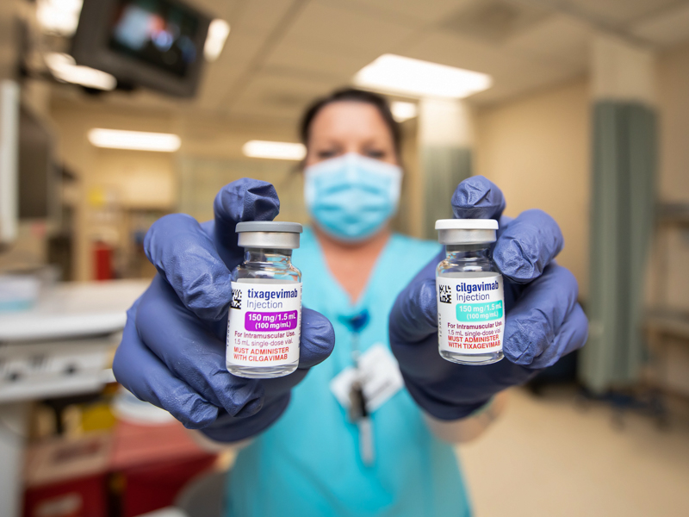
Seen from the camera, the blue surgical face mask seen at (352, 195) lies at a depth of 57.6 cm.
